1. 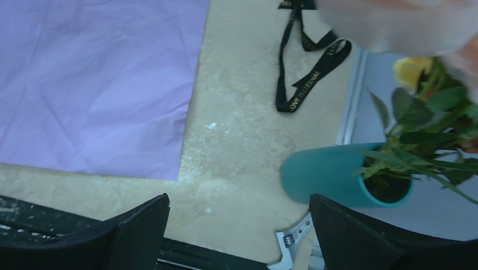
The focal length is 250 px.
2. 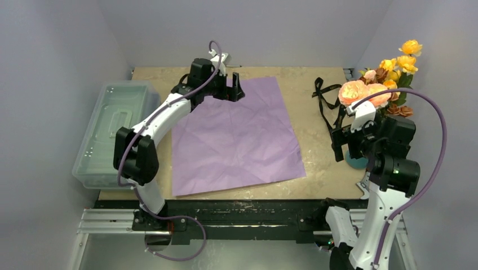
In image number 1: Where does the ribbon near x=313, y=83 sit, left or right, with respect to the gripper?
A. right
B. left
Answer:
A
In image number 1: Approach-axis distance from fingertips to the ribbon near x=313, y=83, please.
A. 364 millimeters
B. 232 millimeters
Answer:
A
